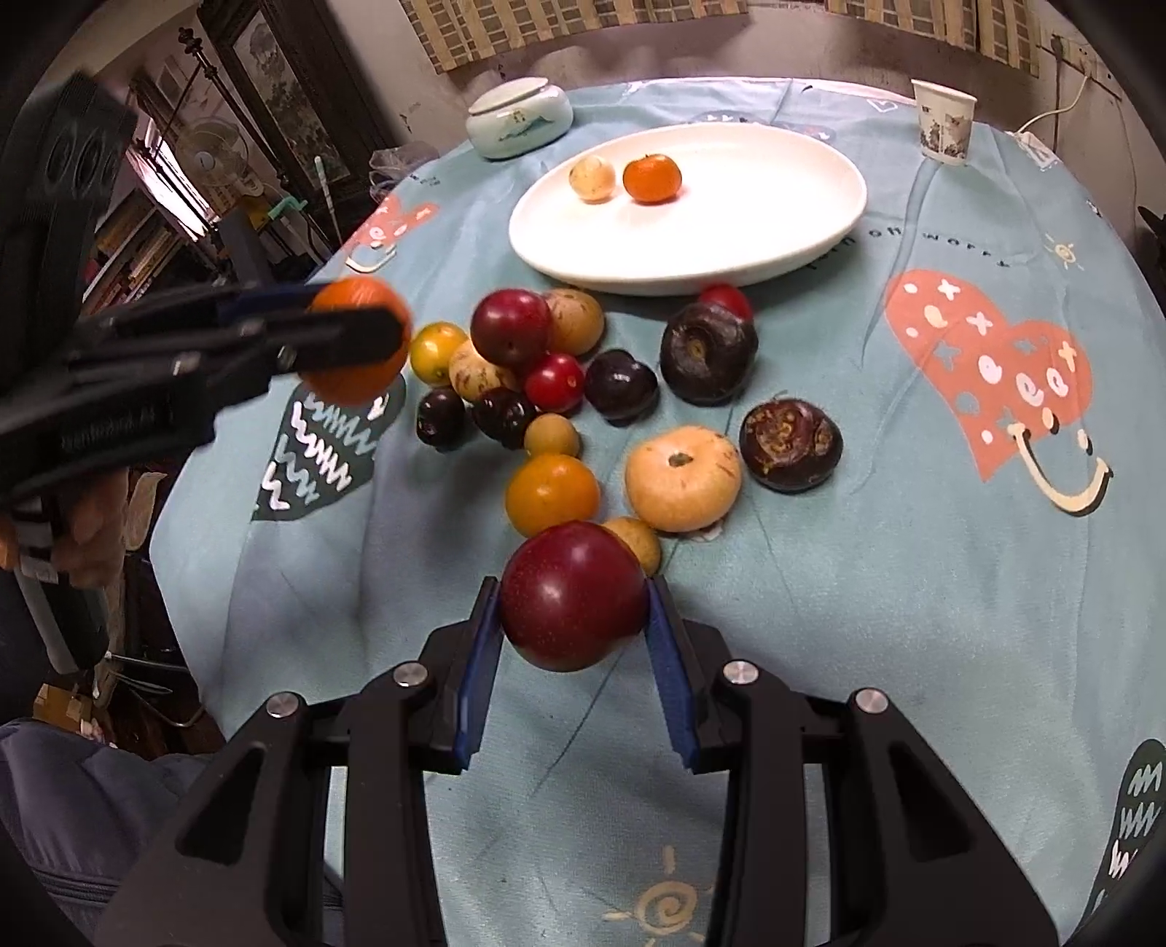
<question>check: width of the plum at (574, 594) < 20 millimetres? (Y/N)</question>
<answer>N</answer>
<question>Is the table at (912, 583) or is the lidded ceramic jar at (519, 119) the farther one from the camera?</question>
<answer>lidded ceramic jar</answer>
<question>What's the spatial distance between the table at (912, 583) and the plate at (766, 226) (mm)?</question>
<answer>230</answer>
